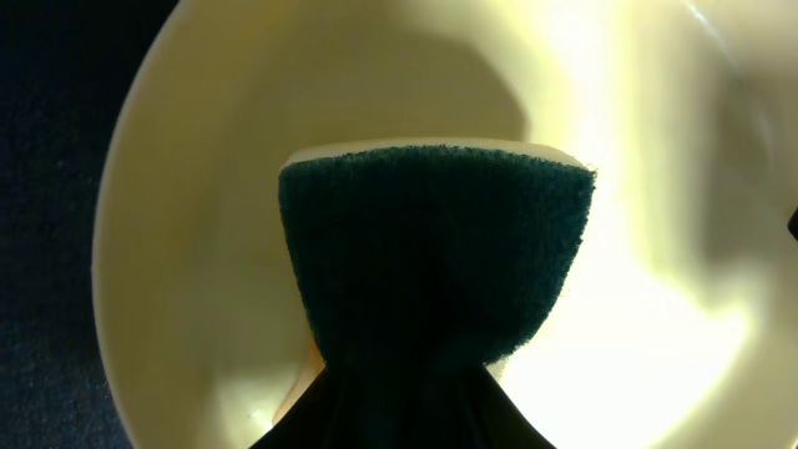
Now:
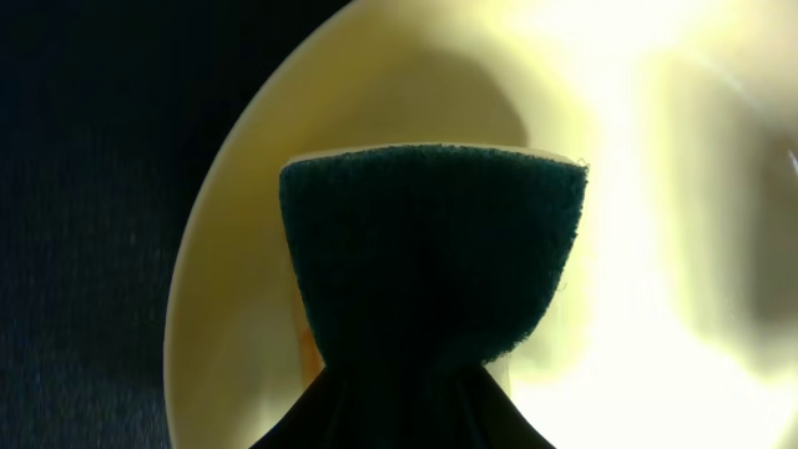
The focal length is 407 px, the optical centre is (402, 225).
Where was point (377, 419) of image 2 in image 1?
moved
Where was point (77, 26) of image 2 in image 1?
out of view
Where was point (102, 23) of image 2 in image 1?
out of view
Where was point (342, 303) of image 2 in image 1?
moved
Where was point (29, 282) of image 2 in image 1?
out of view
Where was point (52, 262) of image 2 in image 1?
out of view
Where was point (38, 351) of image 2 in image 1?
out of view
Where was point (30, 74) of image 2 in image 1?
out of view
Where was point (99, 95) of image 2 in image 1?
out of view
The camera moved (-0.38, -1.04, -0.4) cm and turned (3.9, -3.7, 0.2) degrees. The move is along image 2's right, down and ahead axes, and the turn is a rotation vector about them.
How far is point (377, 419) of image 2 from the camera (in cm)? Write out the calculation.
Match in image 1: it moved, so can't triangulate
Estimated depth ≈ 8.4 cm
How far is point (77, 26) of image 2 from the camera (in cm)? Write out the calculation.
Match in image 1: out of view, so can't triangulate
Estimated depth ≈ 9.1 cm
